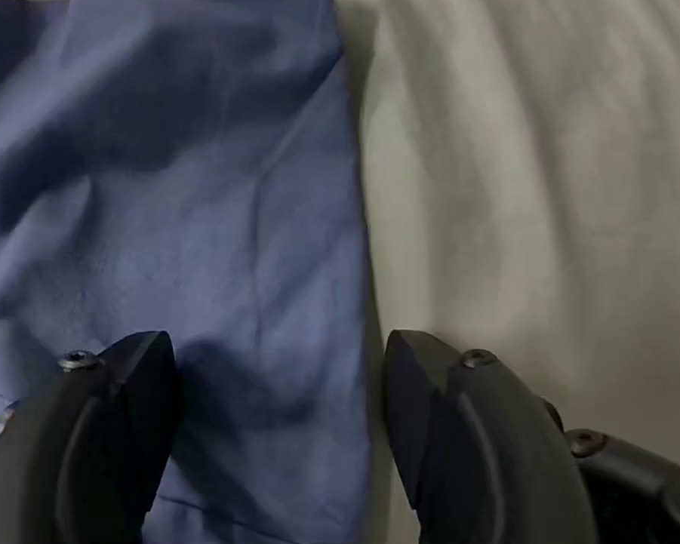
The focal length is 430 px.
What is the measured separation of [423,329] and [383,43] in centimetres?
10.2

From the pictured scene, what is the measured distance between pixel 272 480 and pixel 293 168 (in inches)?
3.71

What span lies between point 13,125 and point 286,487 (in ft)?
0.489

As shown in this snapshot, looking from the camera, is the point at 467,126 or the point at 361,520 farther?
the point at 467,126

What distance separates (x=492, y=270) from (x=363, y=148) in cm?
5.5

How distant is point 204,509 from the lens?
0.371 feet

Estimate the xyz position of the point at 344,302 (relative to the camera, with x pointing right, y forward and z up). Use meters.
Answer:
(0.001, 0.117, -0.008)

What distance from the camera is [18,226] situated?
119 millimetres

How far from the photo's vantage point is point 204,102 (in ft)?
0.419

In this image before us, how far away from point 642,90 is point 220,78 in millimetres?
177

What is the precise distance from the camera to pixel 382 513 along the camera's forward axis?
120 mm

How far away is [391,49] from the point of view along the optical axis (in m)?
0.142

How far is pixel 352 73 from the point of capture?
137 millimetres

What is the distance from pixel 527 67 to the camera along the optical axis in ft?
0.474

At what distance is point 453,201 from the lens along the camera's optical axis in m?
0.129

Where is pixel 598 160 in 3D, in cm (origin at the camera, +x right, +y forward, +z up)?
(9.6, 13.7, 3.4)

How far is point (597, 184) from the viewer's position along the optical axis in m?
0.135

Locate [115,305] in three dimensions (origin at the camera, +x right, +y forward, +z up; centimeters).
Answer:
(-6.9, 12.3, -1.3)

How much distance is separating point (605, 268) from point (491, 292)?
0.044 m

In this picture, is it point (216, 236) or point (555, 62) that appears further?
point (555, 62)

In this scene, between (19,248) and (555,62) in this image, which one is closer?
(19,248)
